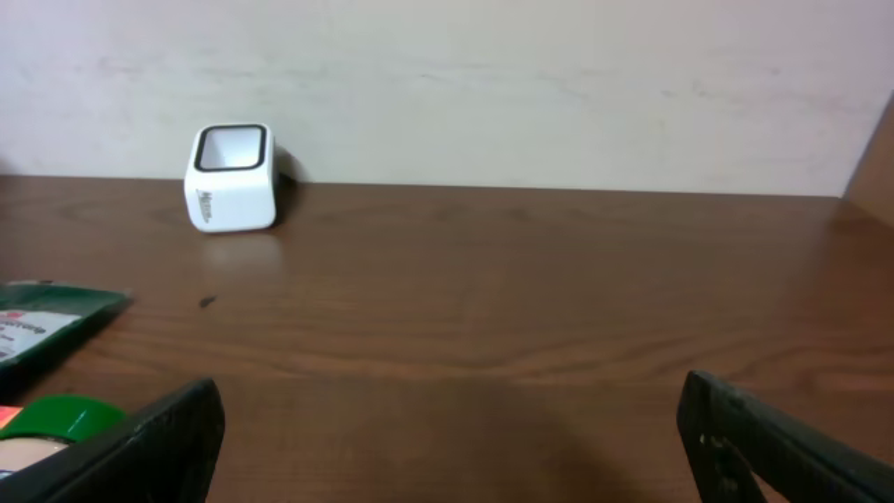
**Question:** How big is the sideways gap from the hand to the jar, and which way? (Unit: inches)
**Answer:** Left by 6.9 inches

